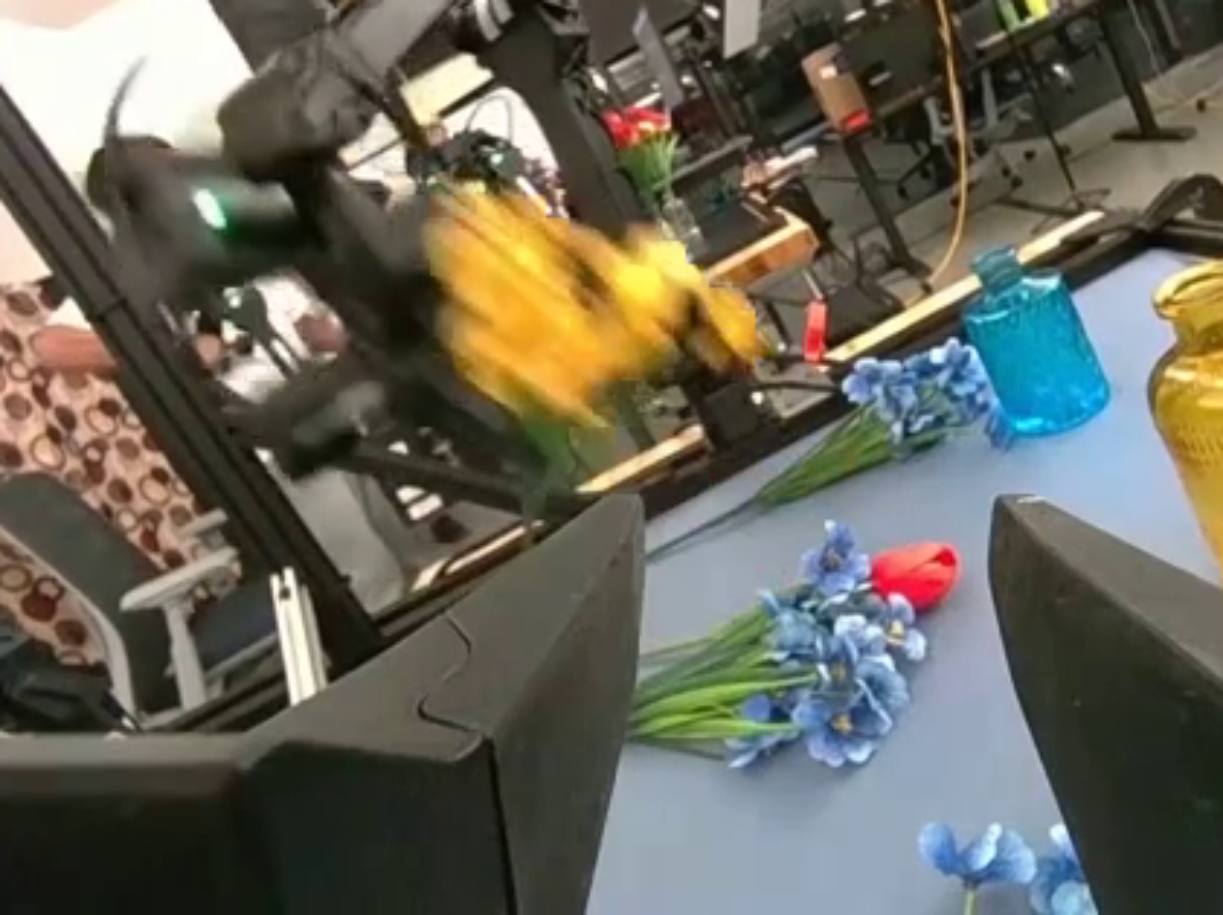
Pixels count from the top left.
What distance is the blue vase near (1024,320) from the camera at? 0.541 m
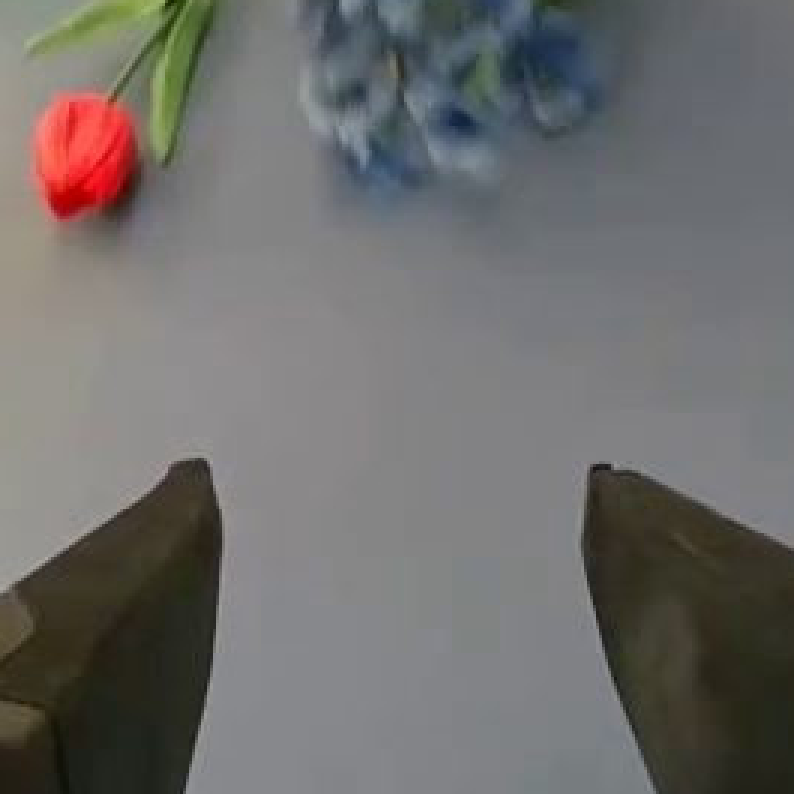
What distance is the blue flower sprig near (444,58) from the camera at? 0.307 m
